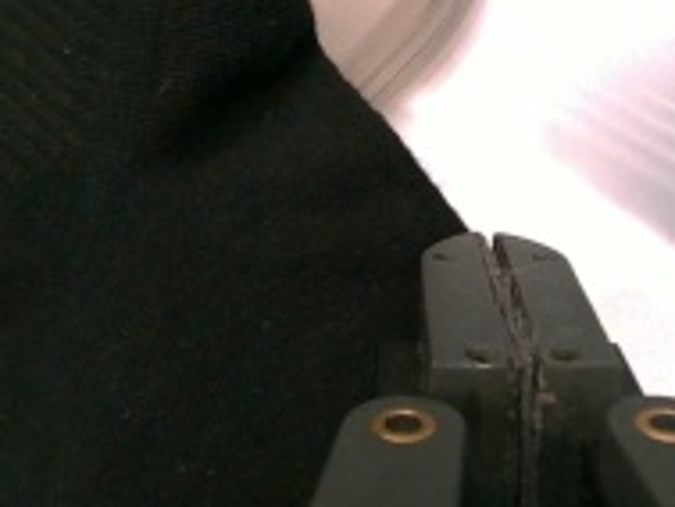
### distance camera the spot at (176, 44)
Give it in millimetres. No need to be exact. Return JSON.
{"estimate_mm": 118}

### distance camera the spot at (444, 123)
Give it in millimetres. No need to be exact. Return JSON.
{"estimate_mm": 132}

### distance camera the spot at (498, 376)
Give it in millimetres. No need to be exact. Return JSON.
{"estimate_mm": 72}

### distance camera the spot at (326, 433)
Give it in millimetres. No need to be exact. Return JSON.
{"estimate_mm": 95}

### distance camera the spot at (619, 287)
Give it in millimetres. No need to be exact. Return JSON.
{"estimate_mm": 112}

### distance camera the spot at (255, 205)
Give it in millimetres. No need to be exact. Return JSON.
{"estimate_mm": 111}

